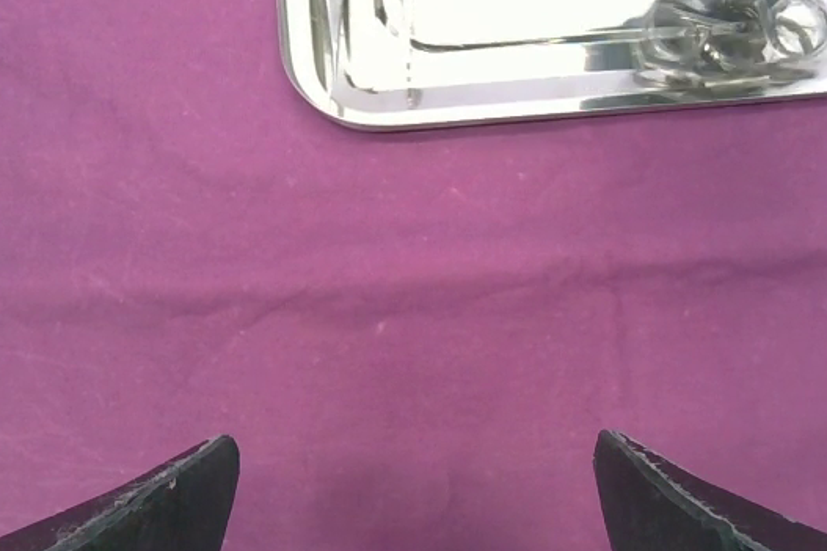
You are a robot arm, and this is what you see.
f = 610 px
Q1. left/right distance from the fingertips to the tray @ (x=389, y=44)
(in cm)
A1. 1.4 centimeters left

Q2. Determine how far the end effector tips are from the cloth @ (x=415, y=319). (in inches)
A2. 3.0 inches

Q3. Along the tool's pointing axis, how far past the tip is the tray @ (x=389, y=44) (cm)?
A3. 16.0 centimeters

